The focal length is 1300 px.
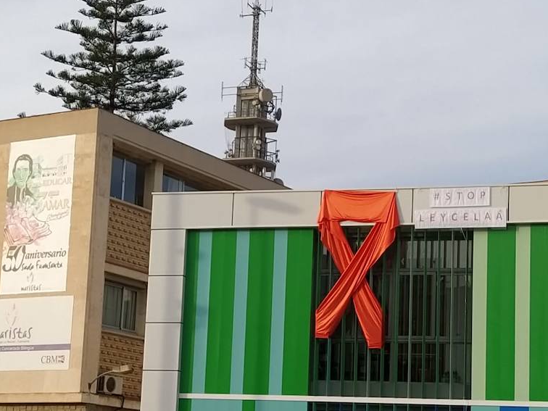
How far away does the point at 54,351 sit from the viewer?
3329 centimetres

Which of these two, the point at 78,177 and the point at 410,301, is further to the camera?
the point at 78,177

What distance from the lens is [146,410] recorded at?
28022mm

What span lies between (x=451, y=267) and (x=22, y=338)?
1229 centimetres

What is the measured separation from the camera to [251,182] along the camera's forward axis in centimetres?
4201

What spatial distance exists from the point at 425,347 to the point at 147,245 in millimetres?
11002

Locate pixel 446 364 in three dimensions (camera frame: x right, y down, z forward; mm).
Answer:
(3611, 3314, 27045)

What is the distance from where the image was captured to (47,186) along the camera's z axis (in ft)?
113

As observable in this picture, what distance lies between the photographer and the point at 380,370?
2745cm

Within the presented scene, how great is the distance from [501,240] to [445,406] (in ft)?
12.0

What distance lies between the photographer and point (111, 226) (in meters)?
34.4

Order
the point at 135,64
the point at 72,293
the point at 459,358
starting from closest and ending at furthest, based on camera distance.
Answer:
1. the point at 459,358
2. the point at 72,293
3. the point at 135,64

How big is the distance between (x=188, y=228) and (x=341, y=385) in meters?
4.94

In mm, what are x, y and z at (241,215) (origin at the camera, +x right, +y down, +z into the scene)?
(-727, 225, 28672)

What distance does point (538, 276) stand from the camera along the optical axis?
2683 cm

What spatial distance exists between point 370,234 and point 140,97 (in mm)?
37122

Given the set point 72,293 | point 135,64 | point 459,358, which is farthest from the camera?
point 135,64

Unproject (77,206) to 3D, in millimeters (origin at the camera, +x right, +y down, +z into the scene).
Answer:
(-5130, 19, 33871)

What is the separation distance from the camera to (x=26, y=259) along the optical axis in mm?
34171

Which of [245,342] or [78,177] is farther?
[78,177]

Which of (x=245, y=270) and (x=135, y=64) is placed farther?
(x=135, y=64)

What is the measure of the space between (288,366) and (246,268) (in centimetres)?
238

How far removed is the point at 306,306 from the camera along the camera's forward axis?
28.0 metres
